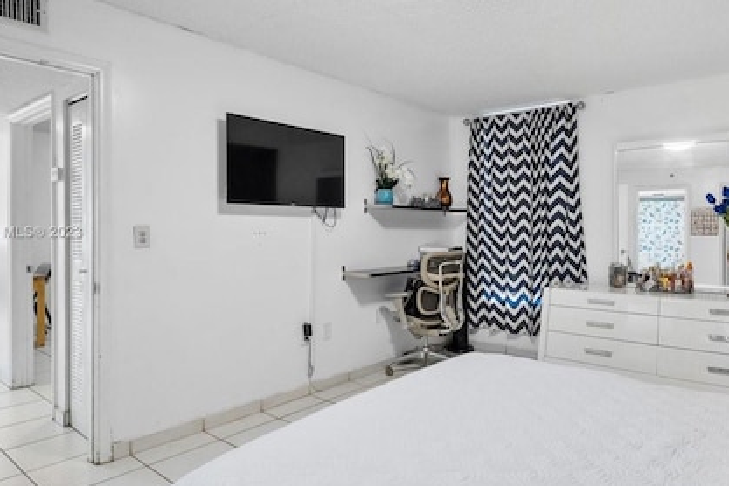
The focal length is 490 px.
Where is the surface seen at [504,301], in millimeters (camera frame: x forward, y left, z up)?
(4433, -1298, -536)

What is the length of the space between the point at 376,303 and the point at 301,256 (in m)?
0.92

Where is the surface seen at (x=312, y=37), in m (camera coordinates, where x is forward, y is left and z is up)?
(2.95, 0.30, 1.22)

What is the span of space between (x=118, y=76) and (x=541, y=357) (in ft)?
10.6

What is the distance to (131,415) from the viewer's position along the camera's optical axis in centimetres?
280

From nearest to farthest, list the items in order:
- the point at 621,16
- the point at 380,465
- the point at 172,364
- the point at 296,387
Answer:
the point at 380,465
the point at 621,16
the point at 172,364
the point at 296,387

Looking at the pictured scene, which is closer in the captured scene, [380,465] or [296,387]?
[380,465]

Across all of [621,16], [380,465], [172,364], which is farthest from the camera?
[172,364]

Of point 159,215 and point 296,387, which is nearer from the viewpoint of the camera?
point 159,215

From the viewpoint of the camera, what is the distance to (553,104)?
4126 mm

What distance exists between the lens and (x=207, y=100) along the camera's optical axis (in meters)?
3.06

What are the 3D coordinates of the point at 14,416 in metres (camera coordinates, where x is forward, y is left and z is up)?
(3.42, 2.19, -1.10)

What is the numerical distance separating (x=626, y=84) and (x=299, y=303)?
2.96 metres

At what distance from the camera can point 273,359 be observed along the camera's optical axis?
11.3 ft

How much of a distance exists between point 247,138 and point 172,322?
3.86 ft

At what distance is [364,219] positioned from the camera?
4.09 m

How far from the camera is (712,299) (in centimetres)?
295

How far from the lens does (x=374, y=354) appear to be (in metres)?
4.18

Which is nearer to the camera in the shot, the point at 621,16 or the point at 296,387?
the point at 621,16

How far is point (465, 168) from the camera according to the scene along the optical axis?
4.79m

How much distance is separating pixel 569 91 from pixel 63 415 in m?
4.17

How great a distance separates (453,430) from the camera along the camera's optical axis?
4.95 ft

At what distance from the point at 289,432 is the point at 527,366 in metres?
1.16
